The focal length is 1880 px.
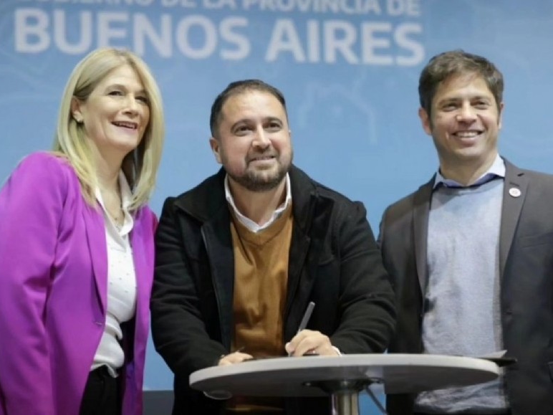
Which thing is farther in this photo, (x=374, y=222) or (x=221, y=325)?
(x=374, y=222)

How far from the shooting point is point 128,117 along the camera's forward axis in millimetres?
5530

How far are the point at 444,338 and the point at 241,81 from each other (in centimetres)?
100

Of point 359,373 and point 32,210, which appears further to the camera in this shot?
point 32,210

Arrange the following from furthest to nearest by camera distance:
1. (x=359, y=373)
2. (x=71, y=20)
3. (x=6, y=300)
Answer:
(x=71, y=20) > (x=6, y=300) > (x=359, y=373)

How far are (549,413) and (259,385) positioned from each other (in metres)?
1.63

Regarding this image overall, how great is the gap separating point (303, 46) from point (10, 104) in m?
1.14

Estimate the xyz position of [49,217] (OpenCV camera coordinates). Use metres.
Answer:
(-0.61, 0.03, 5.04)

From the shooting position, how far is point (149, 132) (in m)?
5.70

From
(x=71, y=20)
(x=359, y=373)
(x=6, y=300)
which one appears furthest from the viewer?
(x=71, y=20)

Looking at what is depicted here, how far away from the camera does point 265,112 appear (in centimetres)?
548

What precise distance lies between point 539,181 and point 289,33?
1450 millimetres

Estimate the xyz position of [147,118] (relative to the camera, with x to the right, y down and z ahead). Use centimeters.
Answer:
(-39, -27, 566)

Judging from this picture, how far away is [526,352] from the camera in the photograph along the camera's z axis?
5560 millimetres

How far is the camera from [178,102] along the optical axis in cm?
676

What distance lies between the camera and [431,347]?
573 cm

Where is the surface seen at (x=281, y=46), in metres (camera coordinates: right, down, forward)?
(0.02, -0.59, 6.95)

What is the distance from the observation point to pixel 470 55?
617cm

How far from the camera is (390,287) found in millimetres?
5346

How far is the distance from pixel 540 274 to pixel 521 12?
2010 mm

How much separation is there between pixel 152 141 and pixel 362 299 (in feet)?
3.01

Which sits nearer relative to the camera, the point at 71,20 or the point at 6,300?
the point at 6,300

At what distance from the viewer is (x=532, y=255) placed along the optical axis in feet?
18.6
